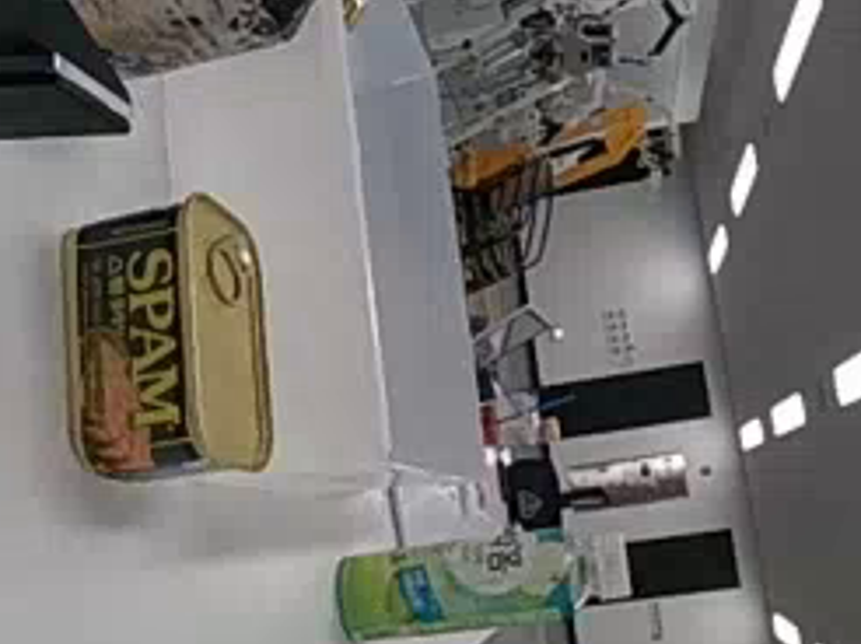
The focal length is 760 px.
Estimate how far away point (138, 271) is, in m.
0.263
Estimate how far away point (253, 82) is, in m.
0.357
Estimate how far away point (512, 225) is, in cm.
422.4
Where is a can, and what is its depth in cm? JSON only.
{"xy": [162, 278], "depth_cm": 26.2}
